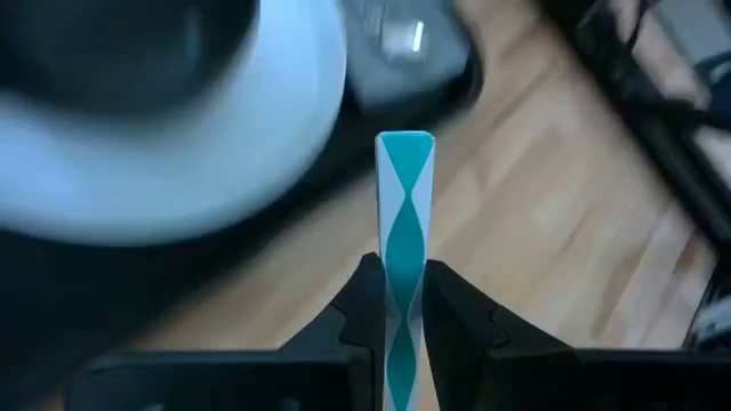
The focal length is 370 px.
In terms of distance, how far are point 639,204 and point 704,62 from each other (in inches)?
9.75

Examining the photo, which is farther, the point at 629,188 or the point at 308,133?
the point at 629,188

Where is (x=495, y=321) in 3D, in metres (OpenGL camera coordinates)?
(0.023, -0.020, -0.067)

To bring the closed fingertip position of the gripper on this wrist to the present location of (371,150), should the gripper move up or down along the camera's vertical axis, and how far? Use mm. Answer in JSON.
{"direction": "up", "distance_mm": 65}

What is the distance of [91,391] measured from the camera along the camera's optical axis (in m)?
0.04

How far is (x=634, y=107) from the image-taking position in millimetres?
402

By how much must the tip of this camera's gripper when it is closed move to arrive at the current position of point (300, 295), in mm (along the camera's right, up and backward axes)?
(-57, -41, -148)

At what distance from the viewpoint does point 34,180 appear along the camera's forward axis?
0.652ft

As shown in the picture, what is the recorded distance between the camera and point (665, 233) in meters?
0.41

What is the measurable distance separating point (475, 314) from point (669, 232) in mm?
474

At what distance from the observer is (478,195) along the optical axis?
0.33 m

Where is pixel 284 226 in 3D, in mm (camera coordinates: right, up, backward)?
(-58, -12, -256)

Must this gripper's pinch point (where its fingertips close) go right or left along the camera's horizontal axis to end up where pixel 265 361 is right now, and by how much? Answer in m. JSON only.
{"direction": "left", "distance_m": 0.020}

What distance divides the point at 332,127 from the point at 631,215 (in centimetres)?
34.0

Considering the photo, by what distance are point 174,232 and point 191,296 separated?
0.04 meters

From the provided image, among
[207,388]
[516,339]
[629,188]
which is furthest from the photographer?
[629,188]

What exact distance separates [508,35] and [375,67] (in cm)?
16.8

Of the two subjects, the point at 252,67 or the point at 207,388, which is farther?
the point at 252,67

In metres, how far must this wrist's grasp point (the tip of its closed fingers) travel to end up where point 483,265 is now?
0.23

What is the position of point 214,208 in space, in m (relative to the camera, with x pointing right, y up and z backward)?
(-0.096, 0.001, -0.230)

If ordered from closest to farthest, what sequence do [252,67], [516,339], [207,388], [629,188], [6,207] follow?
[207,388] → [516,339] → [6,207] → [252,67] → [629,188]

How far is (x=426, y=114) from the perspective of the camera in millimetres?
314

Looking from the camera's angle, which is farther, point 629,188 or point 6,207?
point 629,188

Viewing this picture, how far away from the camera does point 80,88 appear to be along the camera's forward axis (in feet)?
0.69

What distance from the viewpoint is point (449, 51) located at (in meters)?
0.33

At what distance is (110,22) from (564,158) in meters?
0.39

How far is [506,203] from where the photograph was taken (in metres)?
0.34
